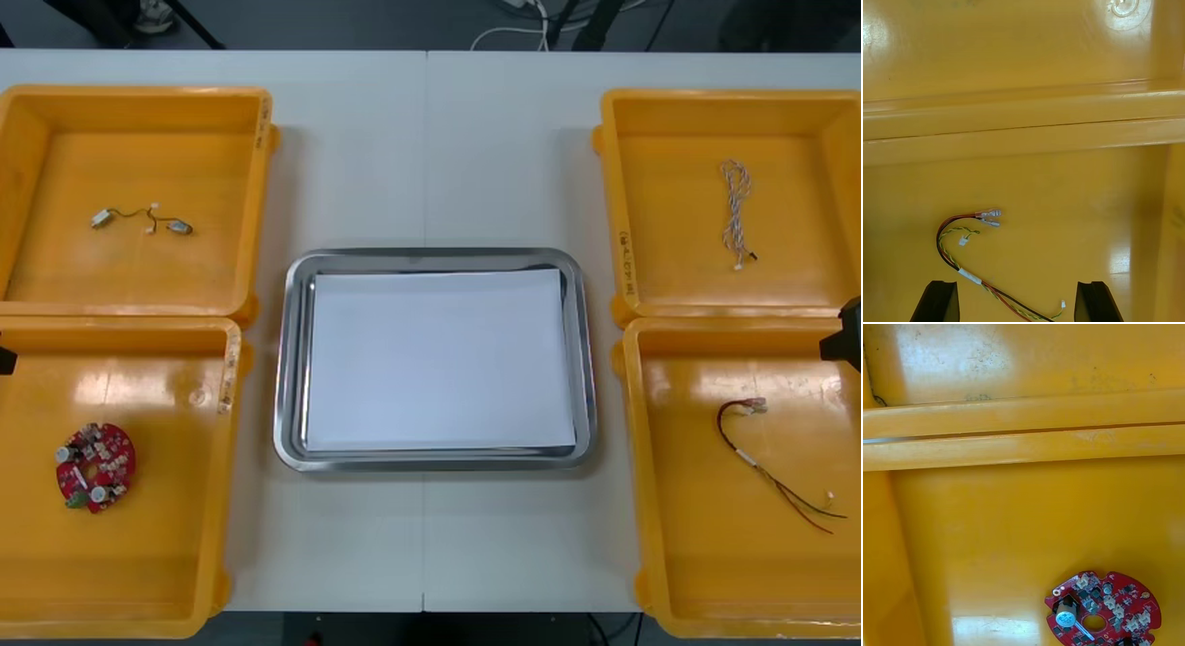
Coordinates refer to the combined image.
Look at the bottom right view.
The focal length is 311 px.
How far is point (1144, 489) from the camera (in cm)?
22.9
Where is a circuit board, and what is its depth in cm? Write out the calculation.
Position in the image: (1102, 615)
Endpoints: (1051, 630), (1156, 600)
Span in pixels = √((1156 − 1051)² + (630 − 600)²) = 109 px
Physical span ≈ 9.1 cm
Distance from the camera = focal length × physical span / span in pixels = 311 × 9.1 / 109 = 26.0 cm
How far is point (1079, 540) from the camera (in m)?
0.244
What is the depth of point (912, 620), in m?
0.260
